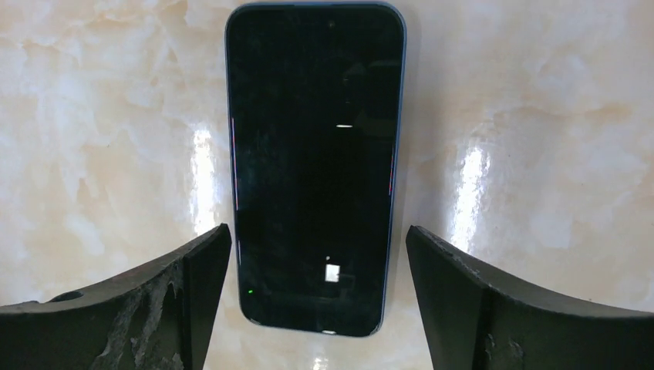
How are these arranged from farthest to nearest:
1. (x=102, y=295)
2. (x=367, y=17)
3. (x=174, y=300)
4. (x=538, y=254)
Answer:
(x=538, y=254) → (x=367, y=17) → (x=174, y=300) → (x=102, y=295)

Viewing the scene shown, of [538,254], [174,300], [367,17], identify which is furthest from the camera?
[538,254]

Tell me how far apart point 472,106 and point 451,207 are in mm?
44

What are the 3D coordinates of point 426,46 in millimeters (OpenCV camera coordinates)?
(39, -56, 132)

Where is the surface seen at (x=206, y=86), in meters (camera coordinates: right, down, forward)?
(-0.053, -0.044, 0.146)

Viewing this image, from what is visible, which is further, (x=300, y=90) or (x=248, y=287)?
(x=248, y=287)

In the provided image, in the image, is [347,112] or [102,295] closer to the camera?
[102,295]

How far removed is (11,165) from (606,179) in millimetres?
279

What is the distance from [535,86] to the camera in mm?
130

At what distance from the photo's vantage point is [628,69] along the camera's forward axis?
125 millimetres

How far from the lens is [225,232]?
141 mm

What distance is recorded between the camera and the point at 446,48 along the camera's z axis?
0.429ft

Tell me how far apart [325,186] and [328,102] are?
0.115 ft

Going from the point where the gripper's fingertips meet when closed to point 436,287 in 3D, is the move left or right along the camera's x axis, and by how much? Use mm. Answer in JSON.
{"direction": "right", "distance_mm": 41}

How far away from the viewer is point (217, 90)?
0.146 meters

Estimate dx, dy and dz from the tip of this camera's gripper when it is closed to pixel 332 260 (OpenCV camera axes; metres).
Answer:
(0.006, 0.012, 0.002)

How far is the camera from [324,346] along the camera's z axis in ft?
0.564

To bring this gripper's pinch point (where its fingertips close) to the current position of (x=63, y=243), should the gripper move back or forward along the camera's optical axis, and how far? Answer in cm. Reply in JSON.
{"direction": "forward", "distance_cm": 2.8}

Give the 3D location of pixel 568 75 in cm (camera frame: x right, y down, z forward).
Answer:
(9.3, -4.3, 12.8)

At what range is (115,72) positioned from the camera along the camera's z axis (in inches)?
5.93

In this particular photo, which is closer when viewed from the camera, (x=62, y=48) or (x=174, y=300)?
(x=174, y=300)

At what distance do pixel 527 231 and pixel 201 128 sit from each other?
0.152 metres

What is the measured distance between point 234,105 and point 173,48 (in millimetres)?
39

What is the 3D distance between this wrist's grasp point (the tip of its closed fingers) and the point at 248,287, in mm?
45

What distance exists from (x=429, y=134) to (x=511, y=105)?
3.4 cm

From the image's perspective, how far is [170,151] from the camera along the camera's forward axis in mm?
156

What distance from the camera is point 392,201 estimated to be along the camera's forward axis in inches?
5.56
